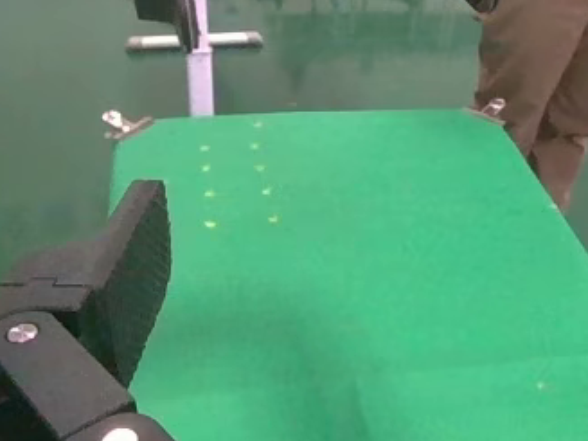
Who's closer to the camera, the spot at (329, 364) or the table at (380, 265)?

the spot at (329, 364)

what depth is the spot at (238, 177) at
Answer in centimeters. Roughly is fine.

117 centimeters

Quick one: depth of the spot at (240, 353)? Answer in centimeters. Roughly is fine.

88 centimeters

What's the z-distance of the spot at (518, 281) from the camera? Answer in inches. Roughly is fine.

37 inches

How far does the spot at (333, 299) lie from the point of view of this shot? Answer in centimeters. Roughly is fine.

94 centimeters

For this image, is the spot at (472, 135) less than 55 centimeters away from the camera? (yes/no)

no

